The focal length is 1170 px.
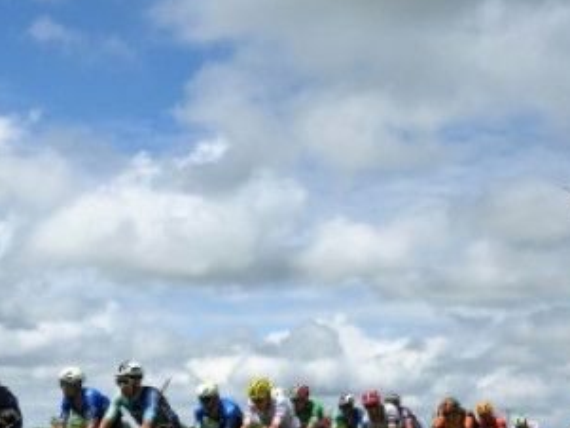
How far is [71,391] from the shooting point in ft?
43.3

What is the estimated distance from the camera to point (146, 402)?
1260 centimetres

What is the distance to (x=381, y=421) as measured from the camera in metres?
18.5

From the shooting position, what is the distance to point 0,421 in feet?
30.0

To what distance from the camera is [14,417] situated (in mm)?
9657

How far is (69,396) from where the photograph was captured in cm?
1326
